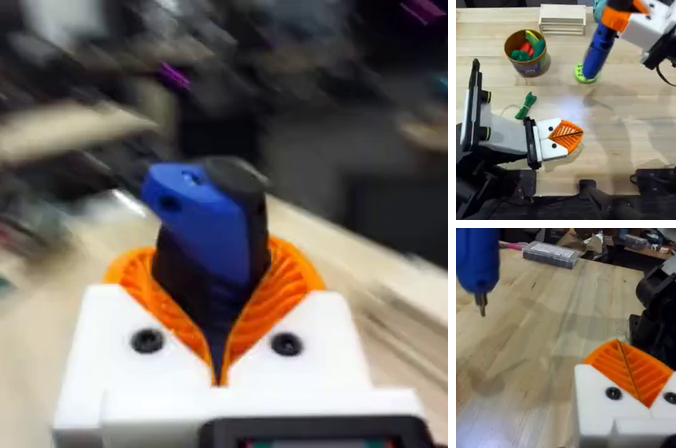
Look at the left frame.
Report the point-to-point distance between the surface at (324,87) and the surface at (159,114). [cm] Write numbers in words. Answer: one hundred eighty-seven centimetres
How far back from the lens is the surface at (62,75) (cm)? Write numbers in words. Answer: four hundred eighty-eight centimetres
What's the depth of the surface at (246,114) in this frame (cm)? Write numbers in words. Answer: two hundred nineteen centimetres
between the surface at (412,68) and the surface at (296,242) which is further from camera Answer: the surface at (412,68)
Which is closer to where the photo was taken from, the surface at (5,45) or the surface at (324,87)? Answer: the surface at (5,45)
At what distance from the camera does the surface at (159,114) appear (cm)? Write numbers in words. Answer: four hundred sixty-five centimetres
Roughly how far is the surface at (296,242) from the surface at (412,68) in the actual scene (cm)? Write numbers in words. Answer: five hundred fifty-one centimetres
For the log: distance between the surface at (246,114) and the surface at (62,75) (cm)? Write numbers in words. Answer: three hundred forty-five centimetres
